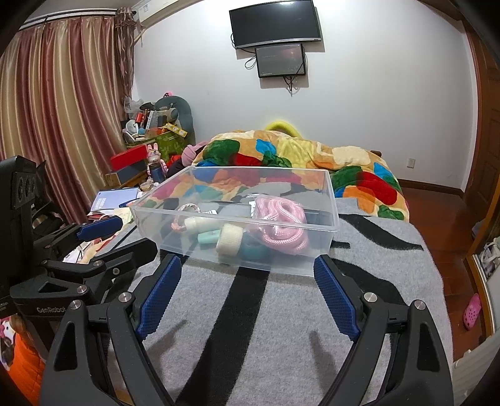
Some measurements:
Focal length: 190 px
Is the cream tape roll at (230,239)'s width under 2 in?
Yes

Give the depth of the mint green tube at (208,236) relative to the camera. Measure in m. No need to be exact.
~0.21 m

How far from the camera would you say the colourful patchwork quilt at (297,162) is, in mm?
~814 mm

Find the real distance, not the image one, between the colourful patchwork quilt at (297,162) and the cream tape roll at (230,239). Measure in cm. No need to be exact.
~70 cm

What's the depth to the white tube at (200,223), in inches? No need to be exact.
~8 in

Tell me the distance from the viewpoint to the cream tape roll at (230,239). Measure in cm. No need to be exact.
~20 cm

